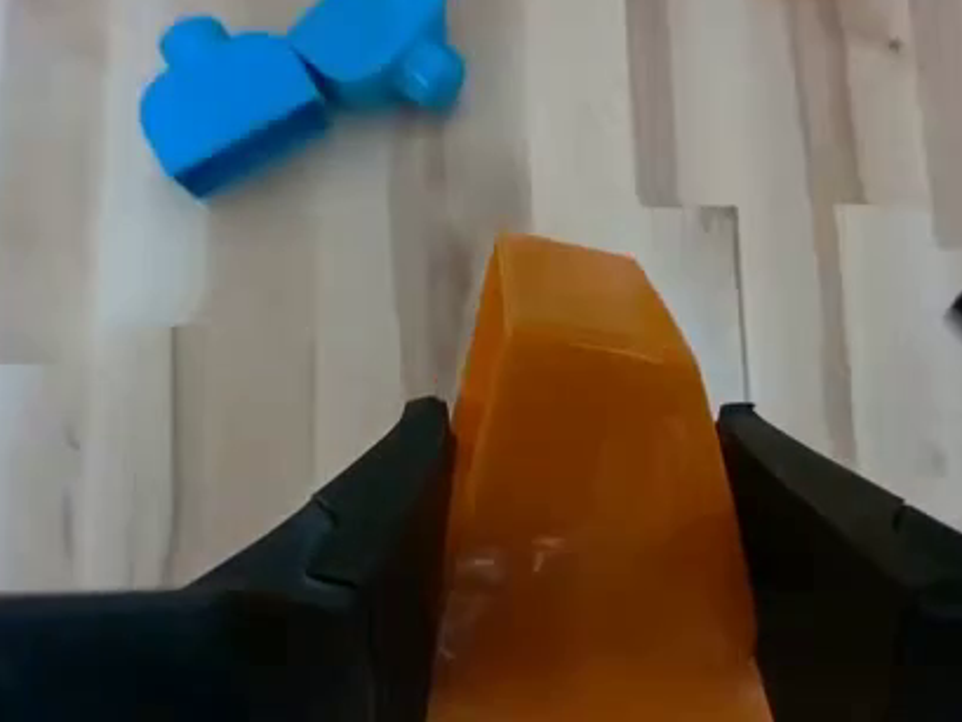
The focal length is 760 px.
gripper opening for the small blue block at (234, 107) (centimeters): 6.2
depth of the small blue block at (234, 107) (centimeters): 28.4
